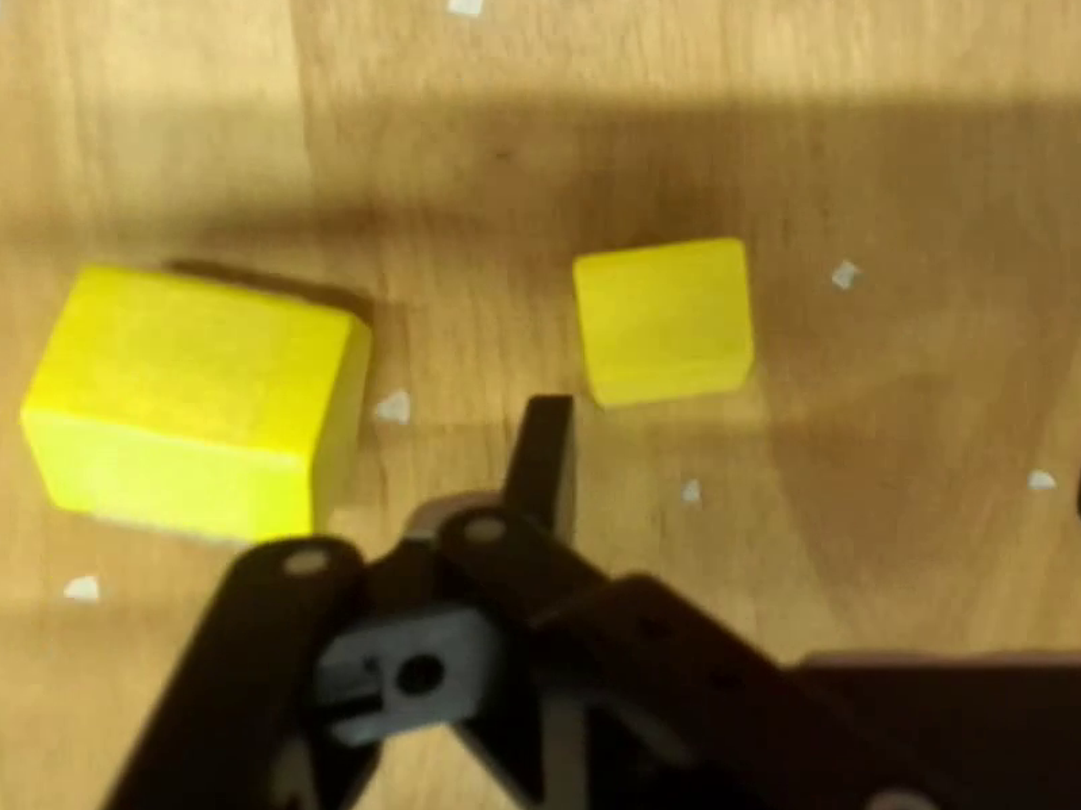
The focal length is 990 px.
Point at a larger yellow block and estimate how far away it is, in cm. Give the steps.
Location: (194, 403)
Opposite edges: (167, 530), (217, 280)
Size in pixels = √((217 − 167)² + (530 − 280)²) = 255 px
Real size ≈ 4.1 cm
Distance from the camera = focal length × real size ÷ size in pixels = 990 × 4.1 ÷ 255 = 15.9 cm
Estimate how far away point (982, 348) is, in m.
0.189
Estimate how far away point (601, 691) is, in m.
0.088
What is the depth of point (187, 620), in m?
0.195
